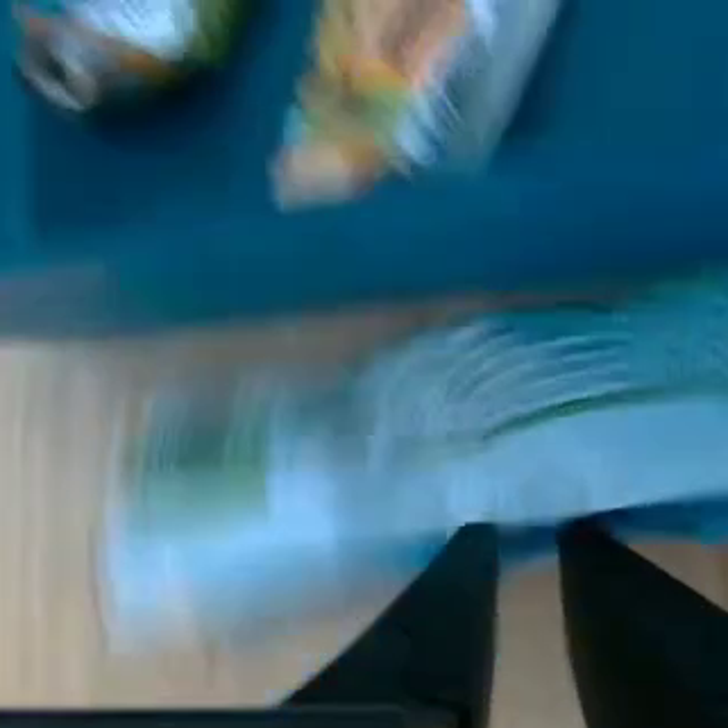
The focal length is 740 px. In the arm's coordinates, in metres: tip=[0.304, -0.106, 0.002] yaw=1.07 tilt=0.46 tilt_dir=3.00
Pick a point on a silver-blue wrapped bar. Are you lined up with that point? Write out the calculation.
Silver-blue wrapped bar: at (629, 420)
Spot straight below the gripper: (521, 543)
Gap right in the picture: about 0.015 m
Gap up in the picture: about 0.018 m
Picture right, in the arm's axes = (cos(yaw), sin(yaw)) = (cos(1.07), sin(1.07)) = (0.480, 0.877)
Picture up, in the arm's axes = (-sin(yaw), cos(yaw)) = (-0.877, 0.480)
Move = gap right * picture right + gap up * picture up = 0.015 * (0.480, 0.877) + 0.018 * (-0.877, 0.480) = (-0.009, 0.022) m
New position = tip + move = (0.304, -0.106) + (-0.009, 0.022) = (0.295, -0.084) m
Length of the move = sqrt((-0.009)^2 + 0.022^2) = 0.024 m
Lined up (within 0.02 m)? 0.024 >= 0.02, so no
